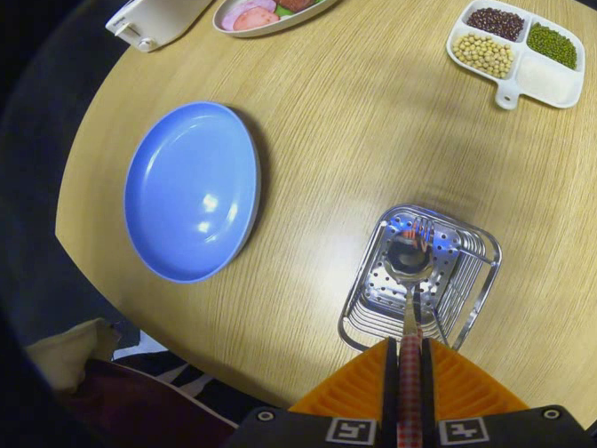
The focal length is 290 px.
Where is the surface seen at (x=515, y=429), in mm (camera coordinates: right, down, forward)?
(49, 65, 42)

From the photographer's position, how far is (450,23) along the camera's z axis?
0.737ft

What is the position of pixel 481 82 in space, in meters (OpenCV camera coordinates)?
(0.166, -0.168, 0.215)

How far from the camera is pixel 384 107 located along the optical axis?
249 millimetres

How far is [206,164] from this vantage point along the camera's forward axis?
0.31 meters

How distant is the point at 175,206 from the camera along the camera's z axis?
1.061ft

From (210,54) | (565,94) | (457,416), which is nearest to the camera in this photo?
(457,416)

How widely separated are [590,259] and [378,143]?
0.832 ft

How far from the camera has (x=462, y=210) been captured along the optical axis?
8.76 inches

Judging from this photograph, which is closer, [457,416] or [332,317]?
[457,416]

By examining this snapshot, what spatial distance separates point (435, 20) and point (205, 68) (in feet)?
0.97

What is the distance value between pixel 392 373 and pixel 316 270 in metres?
0.17

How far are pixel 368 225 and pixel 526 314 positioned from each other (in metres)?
0.18

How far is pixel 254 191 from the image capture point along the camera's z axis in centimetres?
25.8

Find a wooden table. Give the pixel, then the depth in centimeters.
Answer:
(368, 116), 25.4 centimeters

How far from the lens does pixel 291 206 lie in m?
0.28

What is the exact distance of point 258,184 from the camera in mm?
263

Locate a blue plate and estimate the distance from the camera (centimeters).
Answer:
(192, 192), 31.5 centimeters
